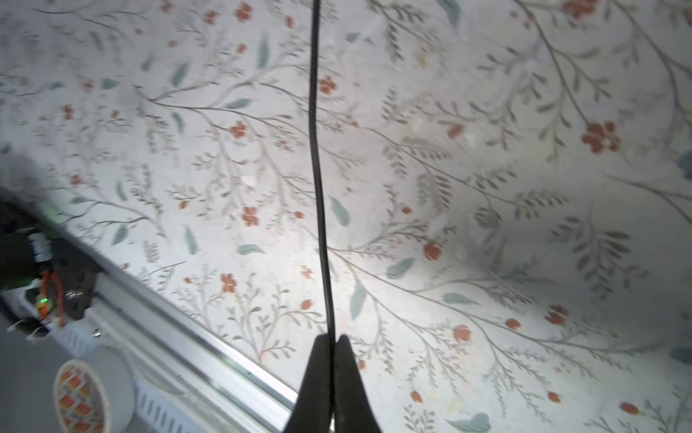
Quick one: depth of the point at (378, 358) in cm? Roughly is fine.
Roughly 19 centimeters.
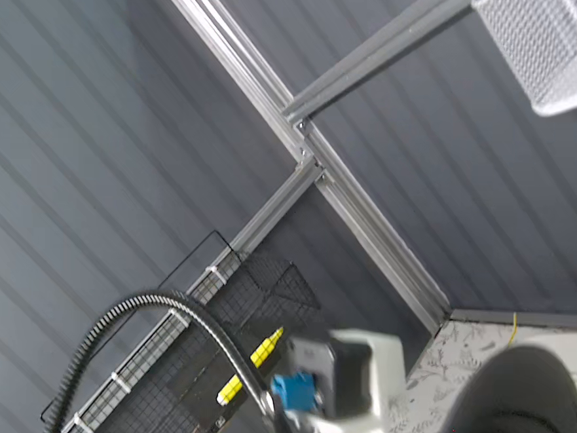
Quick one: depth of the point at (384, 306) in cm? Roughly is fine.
Roughly 87 centimeters.
